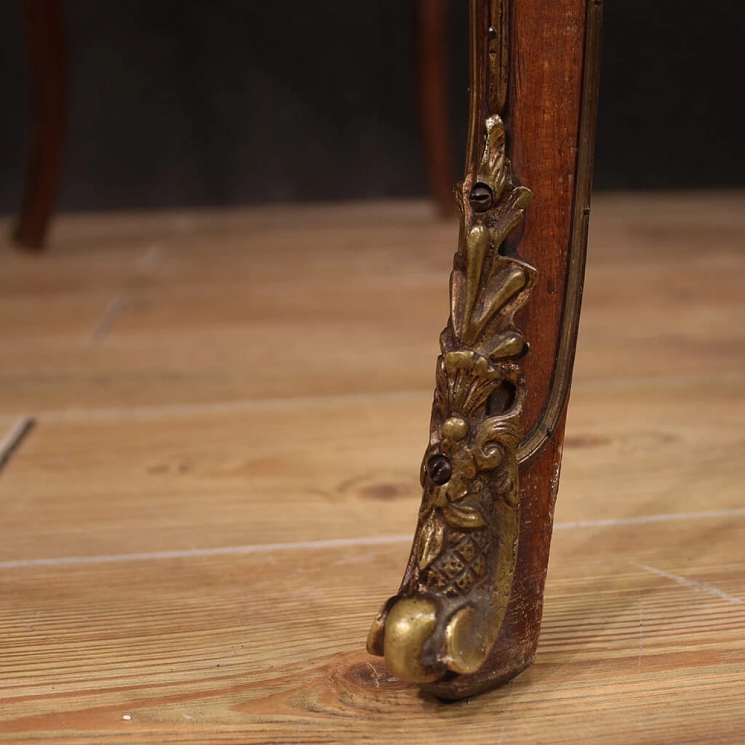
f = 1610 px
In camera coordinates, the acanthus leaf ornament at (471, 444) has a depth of 39.0 cm.
